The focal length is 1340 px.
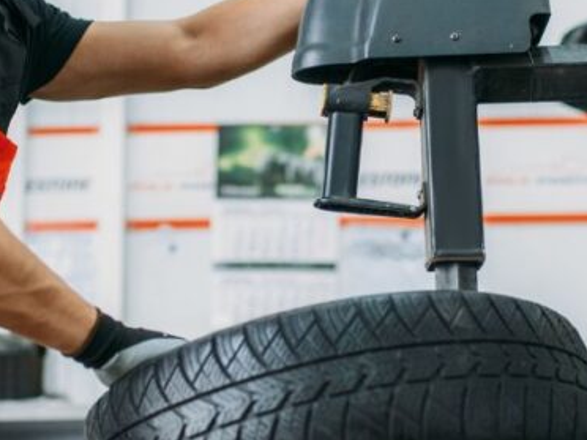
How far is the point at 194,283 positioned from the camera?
11.7 ft

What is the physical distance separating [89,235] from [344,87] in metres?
2.44

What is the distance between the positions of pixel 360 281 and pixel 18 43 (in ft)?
7.40

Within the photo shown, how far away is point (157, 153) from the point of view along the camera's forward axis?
3641 millimetres

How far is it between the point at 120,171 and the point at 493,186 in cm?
101

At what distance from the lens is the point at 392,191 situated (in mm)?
3640

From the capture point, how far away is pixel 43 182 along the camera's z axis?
3598mm

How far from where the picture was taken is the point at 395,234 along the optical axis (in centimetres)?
360

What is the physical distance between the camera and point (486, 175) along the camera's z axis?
3657 mm

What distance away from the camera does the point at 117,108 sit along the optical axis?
3634mm

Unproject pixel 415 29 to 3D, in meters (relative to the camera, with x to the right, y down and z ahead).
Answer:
(0.10, -0.16, 1.14)

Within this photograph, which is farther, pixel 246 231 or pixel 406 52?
pixel 246 231

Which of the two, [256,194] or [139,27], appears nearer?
[139,27]

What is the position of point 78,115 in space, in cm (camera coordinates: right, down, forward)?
(-59, -29, 365)

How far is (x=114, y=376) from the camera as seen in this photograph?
1127 millimetres

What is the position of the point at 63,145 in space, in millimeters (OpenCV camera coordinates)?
(-626, -202, 3631)

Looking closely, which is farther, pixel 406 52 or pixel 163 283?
pixel 163 283

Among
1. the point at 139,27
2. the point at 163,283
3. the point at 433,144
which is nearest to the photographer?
the point at 433,144

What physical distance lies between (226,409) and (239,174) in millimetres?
2728

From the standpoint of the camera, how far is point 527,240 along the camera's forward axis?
359cm

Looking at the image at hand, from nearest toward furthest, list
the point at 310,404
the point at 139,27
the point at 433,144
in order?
the point at 310,404, the point at 433,144, the point at 139,27

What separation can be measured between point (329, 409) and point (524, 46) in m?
0.40

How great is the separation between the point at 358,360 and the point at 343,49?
0.35 metres
